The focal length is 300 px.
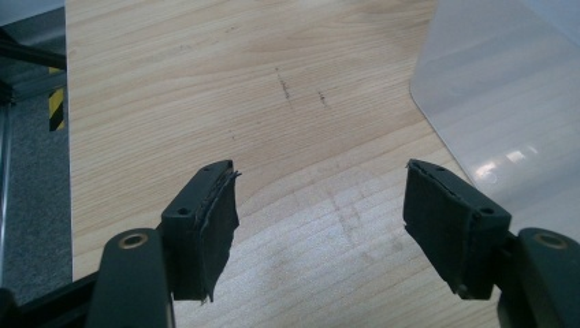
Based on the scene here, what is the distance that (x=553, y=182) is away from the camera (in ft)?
0.39

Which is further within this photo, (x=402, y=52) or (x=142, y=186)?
(x=402, y=52)

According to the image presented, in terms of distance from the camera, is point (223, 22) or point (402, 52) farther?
point (223, 22)

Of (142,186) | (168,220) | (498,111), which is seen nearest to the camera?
(168,220)

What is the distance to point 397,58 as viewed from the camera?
206 millimetres

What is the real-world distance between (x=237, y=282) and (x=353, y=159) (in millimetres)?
93

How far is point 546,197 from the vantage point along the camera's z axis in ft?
0.41

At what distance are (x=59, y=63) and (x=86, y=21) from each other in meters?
1.03

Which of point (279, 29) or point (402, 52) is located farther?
point (279, 29)

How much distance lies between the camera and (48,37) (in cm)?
118.7

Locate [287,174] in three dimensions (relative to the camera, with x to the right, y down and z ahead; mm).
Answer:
(-2, 6, 175)

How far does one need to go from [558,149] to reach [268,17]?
20.6 cm

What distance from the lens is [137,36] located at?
0.24 metres

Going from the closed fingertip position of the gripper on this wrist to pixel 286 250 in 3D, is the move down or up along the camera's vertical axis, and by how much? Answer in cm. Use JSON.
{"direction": "down", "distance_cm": 3.8}

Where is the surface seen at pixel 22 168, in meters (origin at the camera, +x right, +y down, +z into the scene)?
(-0.848, 0.016, 0.932)

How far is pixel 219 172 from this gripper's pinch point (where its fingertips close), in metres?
0.04

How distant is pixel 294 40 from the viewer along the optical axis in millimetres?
223

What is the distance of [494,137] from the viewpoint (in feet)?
0.45

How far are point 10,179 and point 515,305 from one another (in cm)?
125.8

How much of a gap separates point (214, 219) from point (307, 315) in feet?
0.29

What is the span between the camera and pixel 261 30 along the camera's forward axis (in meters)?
0.23

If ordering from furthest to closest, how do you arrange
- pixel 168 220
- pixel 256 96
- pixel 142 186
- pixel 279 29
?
1. pixel 279 29
2. pixel 256 96
3. pixel 142 186
4. pixel 168 220

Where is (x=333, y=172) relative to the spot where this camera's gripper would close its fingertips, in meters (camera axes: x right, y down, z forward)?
(0.015, -0.002, 0.059)

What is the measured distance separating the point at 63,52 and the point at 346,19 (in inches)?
53.21

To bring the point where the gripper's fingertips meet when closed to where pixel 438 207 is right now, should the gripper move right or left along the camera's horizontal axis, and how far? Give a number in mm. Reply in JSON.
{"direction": "right", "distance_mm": 32}

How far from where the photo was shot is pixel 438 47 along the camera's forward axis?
152mm

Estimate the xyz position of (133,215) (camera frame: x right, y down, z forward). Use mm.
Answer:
(-92, 30, 172)
